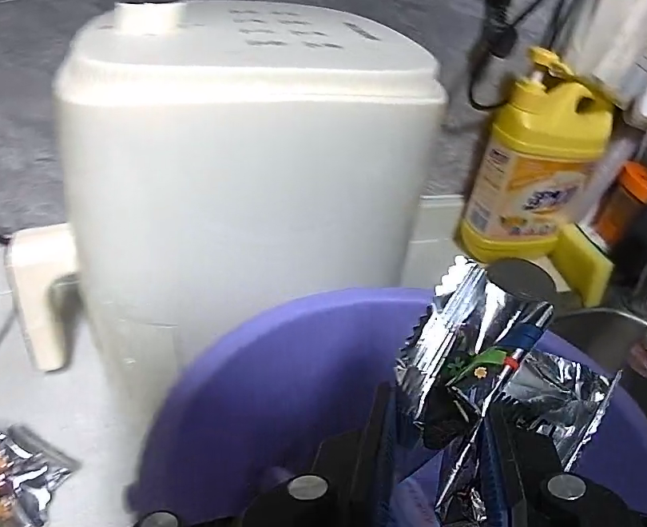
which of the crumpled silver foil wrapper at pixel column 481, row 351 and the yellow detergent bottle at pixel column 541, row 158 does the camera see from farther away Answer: the yellow detergent bottle
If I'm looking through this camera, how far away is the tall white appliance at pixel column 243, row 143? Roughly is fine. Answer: 19 centimetres
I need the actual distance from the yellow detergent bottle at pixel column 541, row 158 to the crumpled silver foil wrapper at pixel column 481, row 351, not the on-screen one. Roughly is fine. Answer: 41 centimetres
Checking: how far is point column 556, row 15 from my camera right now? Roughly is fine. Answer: 44 centimetres
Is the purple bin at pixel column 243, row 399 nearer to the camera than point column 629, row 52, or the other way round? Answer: the purple bin at pixel column 243, row 399
